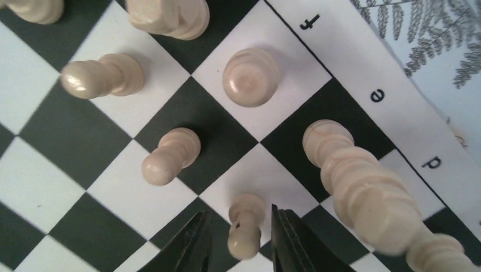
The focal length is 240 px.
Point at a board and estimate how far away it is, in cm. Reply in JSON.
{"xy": [89, 221], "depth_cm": 11.7}
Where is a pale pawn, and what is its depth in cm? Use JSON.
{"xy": [92, 79], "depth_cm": 6.9}
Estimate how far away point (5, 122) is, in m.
0.104
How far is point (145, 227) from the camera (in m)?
0.116
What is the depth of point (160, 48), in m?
0.090
